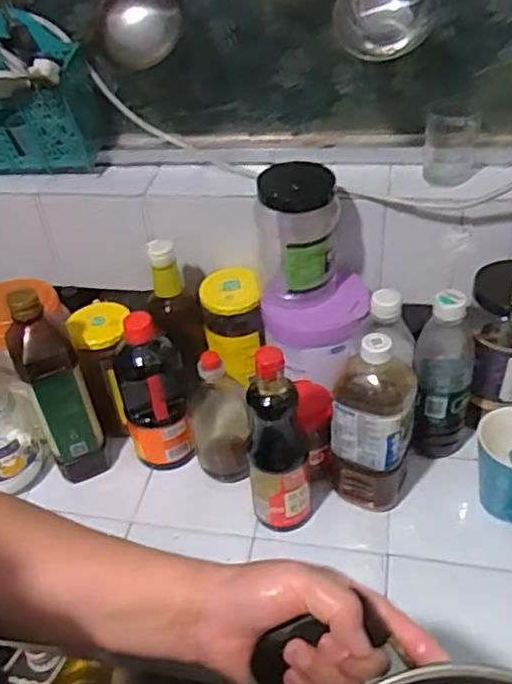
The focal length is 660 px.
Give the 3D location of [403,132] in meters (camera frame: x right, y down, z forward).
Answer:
(0.179, -0.254, 0.822)

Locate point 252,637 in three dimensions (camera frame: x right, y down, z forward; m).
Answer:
(-0.002, 0.169, 0.370)

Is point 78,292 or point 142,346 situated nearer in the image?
point 142,346

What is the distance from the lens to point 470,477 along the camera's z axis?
795 mm

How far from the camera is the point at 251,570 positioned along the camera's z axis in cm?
37.6

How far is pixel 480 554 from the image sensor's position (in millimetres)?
718

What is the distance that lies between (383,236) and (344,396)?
233mm

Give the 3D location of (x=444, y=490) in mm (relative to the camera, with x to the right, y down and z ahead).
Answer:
(224, 178, 791)

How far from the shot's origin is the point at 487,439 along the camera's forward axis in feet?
2.326

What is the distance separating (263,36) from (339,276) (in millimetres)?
287

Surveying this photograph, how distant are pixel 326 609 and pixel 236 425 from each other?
539 mm

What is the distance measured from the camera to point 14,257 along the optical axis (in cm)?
94.1

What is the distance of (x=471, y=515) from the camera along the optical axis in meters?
0.751

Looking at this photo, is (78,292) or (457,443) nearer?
(457,443)

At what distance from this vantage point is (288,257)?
0.737 m

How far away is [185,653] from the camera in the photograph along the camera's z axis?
37.5 centimetres

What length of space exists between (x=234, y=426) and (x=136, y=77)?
18.19 inches

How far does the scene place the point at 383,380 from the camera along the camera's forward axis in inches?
28.09

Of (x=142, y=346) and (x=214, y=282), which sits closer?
(x=142, y=346)

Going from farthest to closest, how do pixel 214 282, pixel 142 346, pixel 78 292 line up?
pixel 78 292
pixel 214 282
pixel 142 346

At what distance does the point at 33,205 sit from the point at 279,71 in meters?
0.354

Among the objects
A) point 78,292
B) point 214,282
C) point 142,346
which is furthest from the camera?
point 78,292

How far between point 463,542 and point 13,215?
69.5cm
